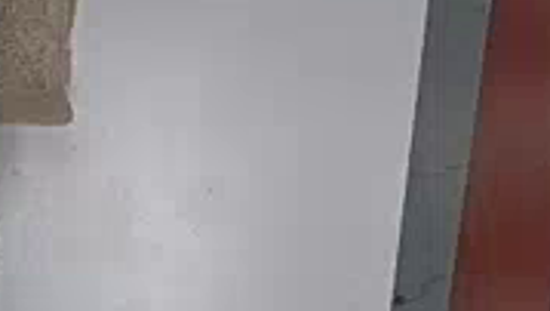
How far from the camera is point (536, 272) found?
261.9 cm

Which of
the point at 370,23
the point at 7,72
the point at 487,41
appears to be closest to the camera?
the point at 7,72

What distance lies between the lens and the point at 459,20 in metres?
1.925

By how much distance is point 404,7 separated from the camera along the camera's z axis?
1.308 ft

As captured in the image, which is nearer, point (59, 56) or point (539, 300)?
point (59, 56)

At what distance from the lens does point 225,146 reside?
1.060 ft

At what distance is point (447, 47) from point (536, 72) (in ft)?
1.858

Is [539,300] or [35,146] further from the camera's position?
[539,300]

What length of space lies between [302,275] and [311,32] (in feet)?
0.441

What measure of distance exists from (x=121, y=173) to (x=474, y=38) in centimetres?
186.1

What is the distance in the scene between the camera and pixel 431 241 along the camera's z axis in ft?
6.657

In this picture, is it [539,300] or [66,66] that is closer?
[66,66]

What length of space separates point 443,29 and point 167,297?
5.552 ft

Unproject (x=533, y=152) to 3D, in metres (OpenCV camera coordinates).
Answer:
(0.894, -0.012, 2.405)

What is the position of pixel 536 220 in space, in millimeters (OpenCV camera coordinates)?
(948, 235, 2521)

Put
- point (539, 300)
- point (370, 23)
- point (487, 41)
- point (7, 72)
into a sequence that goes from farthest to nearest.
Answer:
point (539, 300) > point (487, 41) > point (370, 23) > point (7, 72)

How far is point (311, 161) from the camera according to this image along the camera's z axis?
0.367 m

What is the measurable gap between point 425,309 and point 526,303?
2.388ft

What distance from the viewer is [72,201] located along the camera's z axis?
0.270 meters

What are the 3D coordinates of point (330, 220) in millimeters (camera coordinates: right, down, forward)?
(31, 37, 387)

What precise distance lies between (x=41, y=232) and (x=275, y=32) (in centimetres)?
14.9

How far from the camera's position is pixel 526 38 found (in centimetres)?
223.0

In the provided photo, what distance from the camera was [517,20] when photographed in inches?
85.18
